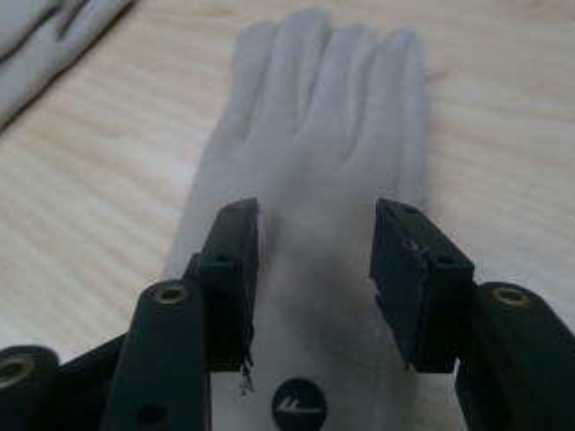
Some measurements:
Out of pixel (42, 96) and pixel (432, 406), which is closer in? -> Pixel (432, 406), I think.
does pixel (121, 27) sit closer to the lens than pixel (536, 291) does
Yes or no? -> no
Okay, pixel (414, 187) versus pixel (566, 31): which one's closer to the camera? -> pixel (414, 187)
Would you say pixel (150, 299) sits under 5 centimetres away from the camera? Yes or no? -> no
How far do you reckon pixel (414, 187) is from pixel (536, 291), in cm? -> About 5.2 centimetres, straight-line.
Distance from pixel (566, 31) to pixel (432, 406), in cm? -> Around 18.6 centimetres.
